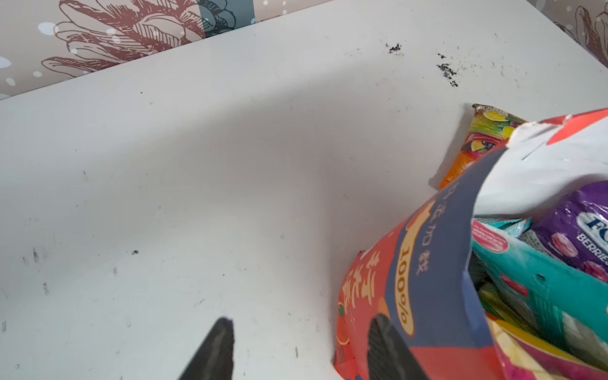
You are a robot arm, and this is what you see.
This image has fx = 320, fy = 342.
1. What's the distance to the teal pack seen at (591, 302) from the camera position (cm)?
Around 17.2cm
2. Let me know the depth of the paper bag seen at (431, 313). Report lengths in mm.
Around 129mm
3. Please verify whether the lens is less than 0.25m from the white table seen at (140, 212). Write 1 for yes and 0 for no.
0
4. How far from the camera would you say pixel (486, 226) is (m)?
Around 0.218m
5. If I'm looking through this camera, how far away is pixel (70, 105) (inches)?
Around 16.3in
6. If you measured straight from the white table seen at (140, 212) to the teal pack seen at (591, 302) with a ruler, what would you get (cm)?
Around 38.6cm
